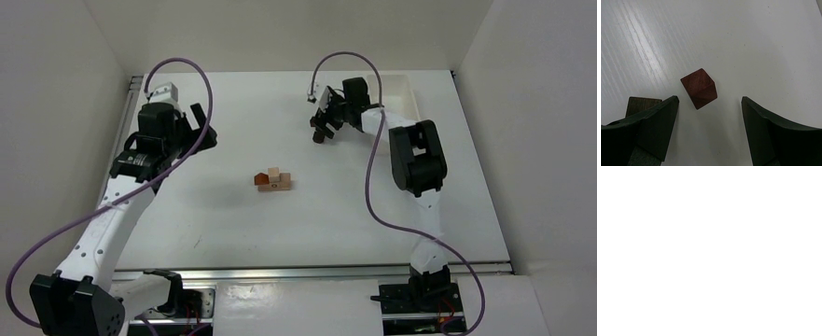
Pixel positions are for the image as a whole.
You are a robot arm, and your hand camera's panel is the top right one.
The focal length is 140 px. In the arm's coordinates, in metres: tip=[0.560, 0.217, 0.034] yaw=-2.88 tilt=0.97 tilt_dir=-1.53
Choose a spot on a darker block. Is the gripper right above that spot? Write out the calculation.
Darker block: pixel (640, 104)
Going straight down, the gripper lands at: (707, 99)
Error right in the picture ≈ -0.067 m
Error up in the picture ≈ -0.004 m
Picture right, in the arm's axes = (cos(yaw), sin(yaw)) = (cos(-2.88), sin(-2.88)) = (-0.966, -0.259)
Picture up, in the arm's axes = (-sin(yaw), cos(yaw)) = (0.259, -0.966)
Move = error right × picture right + error up × picture up = -0.067 × (-0.966, -0.259) + (-0.004) × (0.259, -0.966) = (0.064, 0.021) m
New position = tip + move = (0.560, 0.217) + (0.064, 0.021) = (0.624, 0.238) m
Distance to move = √(0.064² + 0.021²) = 0.067 m
Lined up (within 0.02 m)? 0.067 ≥ 0.02, so no
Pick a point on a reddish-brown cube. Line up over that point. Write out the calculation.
Reddish-brown cube: pixel (699, 88)
Going straight down, the gripper lands at: (707, 99)
Error right in the picture ≈ -0.011 m
Error up in the picture ≈ 0.012 m
Picture right, in the arm's axes = (cos(yaw), sin(yaw)) = (cos(-2.88), sin(-2.88)) = (-0.966, -0.259)
Picture up, in the arm's axes = (-sin(yaw), cos(yaw)) = (0.259, -0.966)
Move = error right × picture right + error up × picture up = -0.011 × (-0.966, -0.259) + 0.012 × (0.259, -0.966) = (0.014, -0.009) m
New position = tip + move = (0.560, 0.217) + (0.014, -0.009) = (0.574, 0.208) m
Distance to move = √(0.014² + (-0.009)²) = 0.017 m
Lined up before the move (within 0.02 m)? 0.017 < 0.02, so yes
